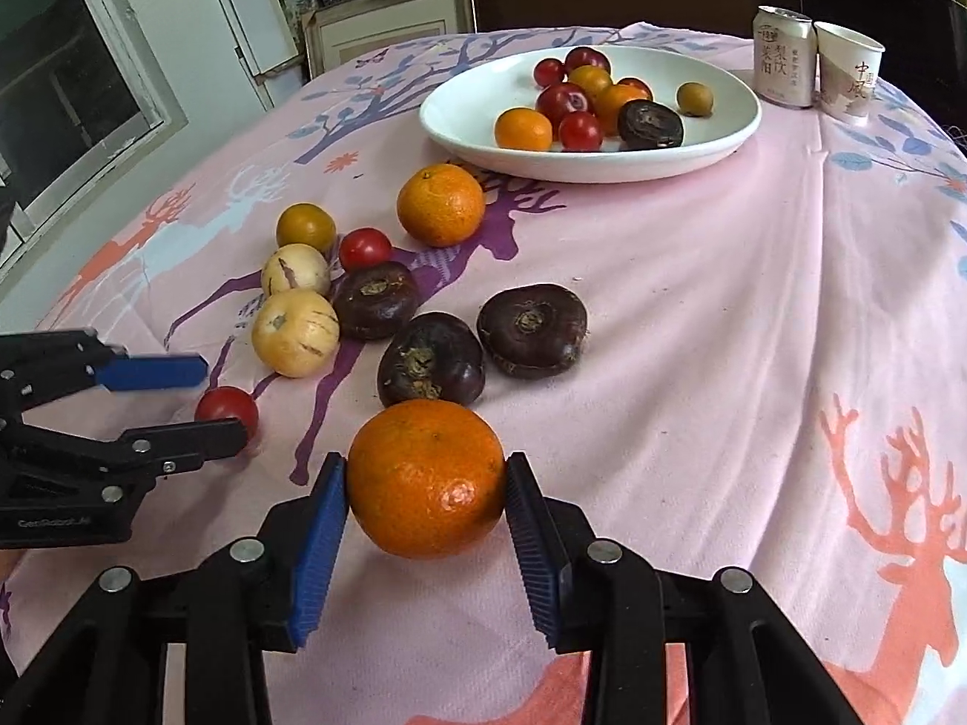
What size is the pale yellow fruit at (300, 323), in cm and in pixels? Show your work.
True size ≈ 4.0 cm
Edges: (273, 369), (318, 294)
Size in pixels = √((318 − 273)² + (369 − 294)²) = 87 px
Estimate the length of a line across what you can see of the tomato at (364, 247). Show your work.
True size ≈ 2.8 cm
Edges: (338, 254), (390, 241)
Size in pixels = √((390 − 338)² + (254 − 241)²) = 54 px
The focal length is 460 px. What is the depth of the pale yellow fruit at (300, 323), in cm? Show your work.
Depth = focal length × true size ÷ size in pixels = 460 × 4.0 ÷ 87 = 21.1 cm
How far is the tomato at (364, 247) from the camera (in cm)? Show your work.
Depth = focal length × true size ÷ size in pixels = 460 × 2.8 ÷ 54 = 23.9 cm
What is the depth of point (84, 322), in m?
0.327
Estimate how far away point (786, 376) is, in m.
0.140
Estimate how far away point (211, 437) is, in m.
0.171
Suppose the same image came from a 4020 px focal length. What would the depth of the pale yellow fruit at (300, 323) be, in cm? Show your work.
Depth = focal length × true size ÷ size in pixels = 4020 × 4.0 ÷ 87 = 184.8 cm
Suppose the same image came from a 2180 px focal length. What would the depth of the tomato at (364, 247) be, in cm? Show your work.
Depth = focal length × true size ÷ size in pixels = 2180 × 2.8 ÷ 54 = 113.0 cm
